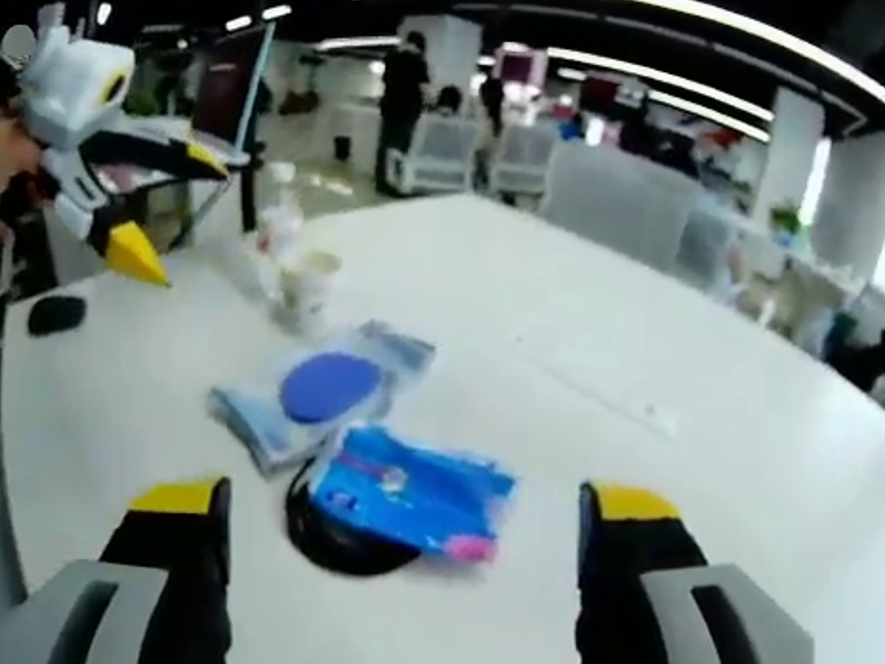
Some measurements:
Q1. To be placed on the cup, does the blue plastic pack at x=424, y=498 have to go down or up in the frame?
A1. Up

Q2. The blue plastic pack is staying where it is; to get the cup there, must it go farther from the camera or closer to it?
A2. Closer

Q3. Hey, can you tell me if the cup is wider than 3 in?
A3. No

